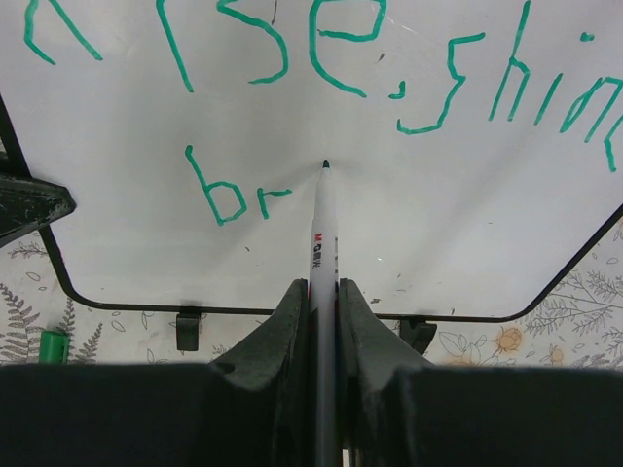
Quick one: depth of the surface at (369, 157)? 18.7 centimeters
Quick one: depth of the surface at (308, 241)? 22.4 centimeters
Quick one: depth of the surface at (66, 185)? 18.6 centimeters
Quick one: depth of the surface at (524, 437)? 3.6 centimeters
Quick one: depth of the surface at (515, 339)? 32.0 centimeters
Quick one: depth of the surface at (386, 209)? 21.0 centimeters
